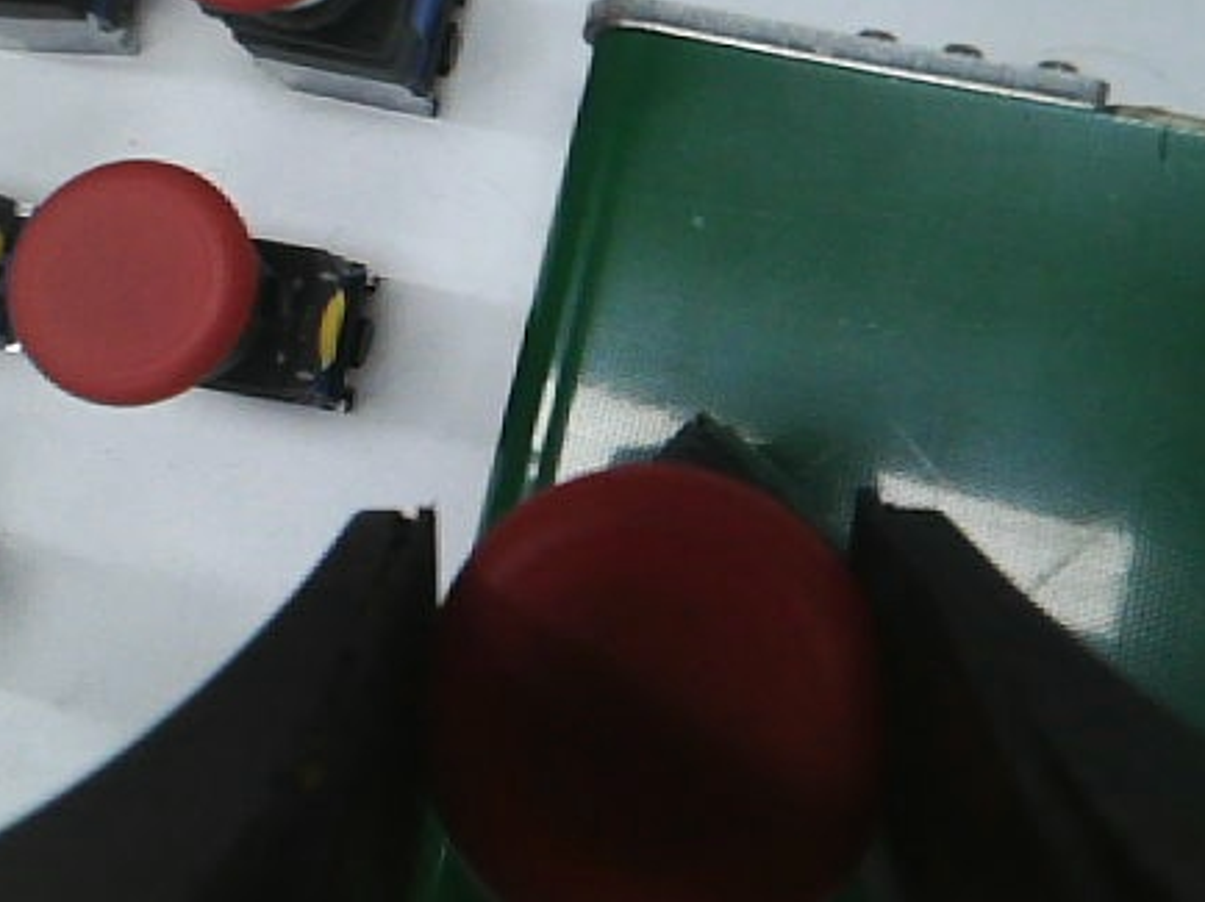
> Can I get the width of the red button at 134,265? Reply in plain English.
38mm or so.
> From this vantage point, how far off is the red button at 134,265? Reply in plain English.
I'd say 209mm.
